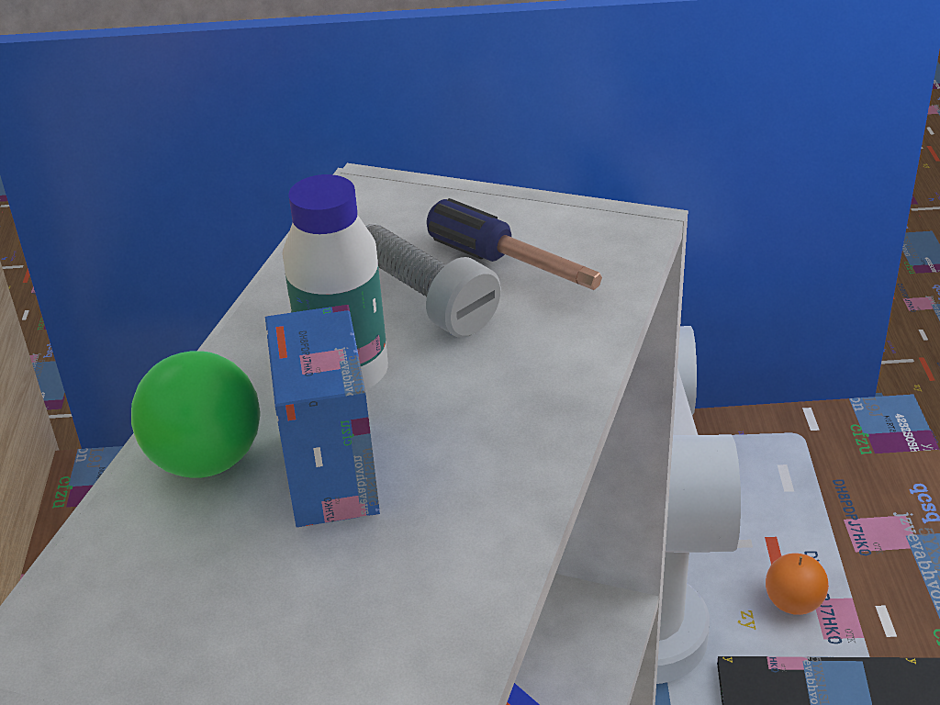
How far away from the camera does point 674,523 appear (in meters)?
1.039

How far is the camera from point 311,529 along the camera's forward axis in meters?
0.595

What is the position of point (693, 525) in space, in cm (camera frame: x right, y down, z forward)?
(17.0, 13.1, 104.0)

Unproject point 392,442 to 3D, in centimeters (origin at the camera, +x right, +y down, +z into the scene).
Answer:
(-3.6, 4.2, 63.6)

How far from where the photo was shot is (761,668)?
1.298 metres

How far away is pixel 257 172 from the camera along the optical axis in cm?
154.5

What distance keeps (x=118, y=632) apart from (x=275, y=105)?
101.8cm

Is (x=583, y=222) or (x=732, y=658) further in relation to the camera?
(x=732, y=658)

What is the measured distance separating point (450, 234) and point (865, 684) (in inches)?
29.75

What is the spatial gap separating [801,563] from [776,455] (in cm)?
22.1

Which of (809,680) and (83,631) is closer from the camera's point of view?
(83,631)

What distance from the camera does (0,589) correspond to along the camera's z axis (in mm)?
1384

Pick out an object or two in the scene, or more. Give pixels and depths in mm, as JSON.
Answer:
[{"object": "ball", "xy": [195, 414], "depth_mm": 586}, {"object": "bolt", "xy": [445, 286], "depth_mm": 674}]

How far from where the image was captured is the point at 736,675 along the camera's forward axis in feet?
4.244

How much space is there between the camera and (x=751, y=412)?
63.13 inches

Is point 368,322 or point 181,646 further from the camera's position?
point 368,322

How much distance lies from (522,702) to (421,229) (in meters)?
0.290

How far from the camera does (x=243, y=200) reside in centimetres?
156.7
